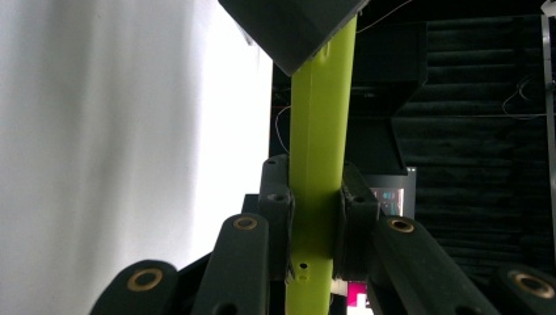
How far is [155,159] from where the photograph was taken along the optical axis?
18.0 cm

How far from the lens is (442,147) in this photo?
2800 mm

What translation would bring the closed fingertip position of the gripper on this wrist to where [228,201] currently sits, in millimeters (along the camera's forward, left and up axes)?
(203, 63, -42)

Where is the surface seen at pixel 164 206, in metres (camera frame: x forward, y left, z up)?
(0.190, 0.075, -0.033)

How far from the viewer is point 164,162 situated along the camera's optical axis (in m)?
0.190

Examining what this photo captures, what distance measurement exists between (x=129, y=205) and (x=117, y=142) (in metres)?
0.035

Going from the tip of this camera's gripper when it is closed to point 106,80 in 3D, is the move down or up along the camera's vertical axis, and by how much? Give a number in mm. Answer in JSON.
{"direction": "up", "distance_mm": 44}

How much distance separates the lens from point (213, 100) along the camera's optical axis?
273mm

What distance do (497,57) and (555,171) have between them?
3.942 feet

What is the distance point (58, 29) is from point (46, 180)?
61 mm

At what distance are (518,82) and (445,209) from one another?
140.8 cm

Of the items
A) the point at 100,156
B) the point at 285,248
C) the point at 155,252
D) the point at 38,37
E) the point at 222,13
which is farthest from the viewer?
the point at 222,13

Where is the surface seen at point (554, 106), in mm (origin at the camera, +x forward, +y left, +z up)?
(2665, -2597, 472)

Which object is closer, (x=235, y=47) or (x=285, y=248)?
(x=285, y=248)

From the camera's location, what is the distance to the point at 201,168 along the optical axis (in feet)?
0.809

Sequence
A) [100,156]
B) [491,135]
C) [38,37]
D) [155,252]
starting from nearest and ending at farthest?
[38,37], [100,156], [155,252], [491,135]

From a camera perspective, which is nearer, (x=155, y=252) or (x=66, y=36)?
(x=66, y=36)

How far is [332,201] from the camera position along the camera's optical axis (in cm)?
8.1

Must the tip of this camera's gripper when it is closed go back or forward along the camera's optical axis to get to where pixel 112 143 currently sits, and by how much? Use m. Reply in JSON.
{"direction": "forward", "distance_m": 0.031}

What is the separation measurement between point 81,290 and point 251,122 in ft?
1.001

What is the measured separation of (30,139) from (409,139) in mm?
3086

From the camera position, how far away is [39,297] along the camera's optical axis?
0.351ft

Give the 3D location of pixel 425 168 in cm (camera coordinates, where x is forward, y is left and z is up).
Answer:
(281.9, -146.8, -11.3)

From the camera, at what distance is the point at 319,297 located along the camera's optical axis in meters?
0.089

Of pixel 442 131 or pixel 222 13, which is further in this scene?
pixel 442 131

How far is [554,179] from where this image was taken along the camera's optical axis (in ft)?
8.726

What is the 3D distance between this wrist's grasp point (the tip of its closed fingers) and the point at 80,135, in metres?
0.098
